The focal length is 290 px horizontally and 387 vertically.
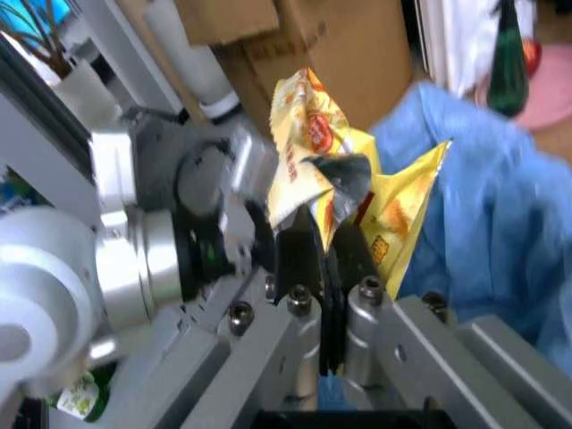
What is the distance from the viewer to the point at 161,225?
0.735 feet

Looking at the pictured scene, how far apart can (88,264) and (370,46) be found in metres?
0.766

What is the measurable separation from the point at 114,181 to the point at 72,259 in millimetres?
48

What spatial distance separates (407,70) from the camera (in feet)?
2.887

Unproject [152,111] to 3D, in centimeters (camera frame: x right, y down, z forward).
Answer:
(-95.0, -56.4, 207.3)

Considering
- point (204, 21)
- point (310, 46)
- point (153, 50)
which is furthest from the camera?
point (153, 50)

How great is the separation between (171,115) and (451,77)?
156.8 centimetres

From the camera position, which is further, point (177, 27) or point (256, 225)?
point (177, 27)

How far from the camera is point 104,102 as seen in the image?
7.844ft

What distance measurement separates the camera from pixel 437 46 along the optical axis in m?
0.761

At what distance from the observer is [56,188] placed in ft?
1.677

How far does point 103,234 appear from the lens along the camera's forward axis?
0.208m

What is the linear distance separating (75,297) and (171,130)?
1.750m

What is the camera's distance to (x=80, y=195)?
1.714ft

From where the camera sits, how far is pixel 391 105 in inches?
34.42

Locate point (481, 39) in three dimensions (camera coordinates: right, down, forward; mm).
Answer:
(474, -316, 685)

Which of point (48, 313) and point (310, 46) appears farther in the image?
point (310, 46)

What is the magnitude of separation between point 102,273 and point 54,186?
1.401 feet

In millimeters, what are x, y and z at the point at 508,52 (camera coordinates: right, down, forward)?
(467, -253, 592)

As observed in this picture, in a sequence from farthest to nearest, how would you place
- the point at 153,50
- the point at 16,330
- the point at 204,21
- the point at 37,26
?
the point at 37,26 > the point at 153,50 > the point at 204,21 > the point at 16,330

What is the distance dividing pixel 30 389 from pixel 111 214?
0.350 feet

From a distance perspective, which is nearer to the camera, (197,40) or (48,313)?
(48,313)

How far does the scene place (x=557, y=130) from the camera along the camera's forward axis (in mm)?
592
